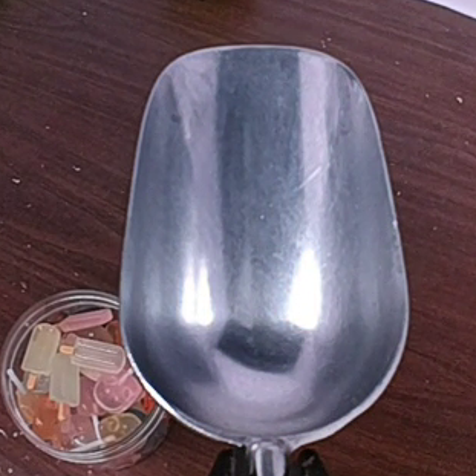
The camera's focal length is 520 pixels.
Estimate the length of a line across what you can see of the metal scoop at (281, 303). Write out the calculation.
Actual size ≈ 5.9 cm
Endpoints: (121, 303), (407, 303)
Apparent size = 407 − 121 = 286 px
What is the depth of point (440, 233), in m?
0.354
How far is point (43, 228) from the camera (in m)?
0.334
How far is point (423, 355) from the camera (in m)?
0.298
